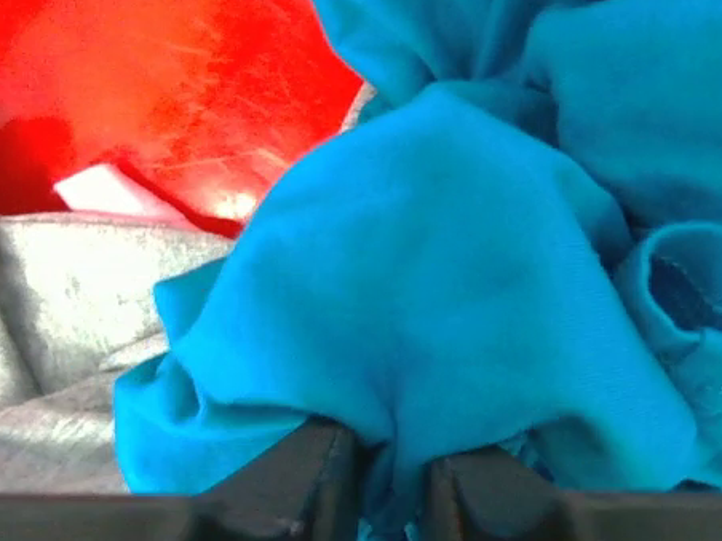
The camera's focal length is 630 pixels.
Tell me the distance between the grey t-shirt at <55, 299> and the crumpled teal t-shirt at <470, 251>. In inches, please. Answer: 5.1 inches
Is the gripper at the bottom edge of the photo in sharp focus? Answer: No, the gripper at the bottom edge looks blurry.
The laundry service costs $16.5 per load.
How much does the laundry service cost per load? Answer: The laundry service costs $16.5 per load.
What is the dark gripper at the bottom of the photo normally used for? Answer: It is used for grasping and picking things up.
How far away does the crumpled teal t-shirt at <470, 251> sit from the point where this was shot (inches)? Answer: 3.8 inches
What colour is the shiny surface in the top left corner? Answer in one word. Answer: Red
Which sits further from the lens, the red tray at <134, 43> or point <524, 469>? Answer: the red tray at <134, 43>
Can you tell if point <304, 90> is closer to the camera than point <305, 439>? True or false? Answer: false
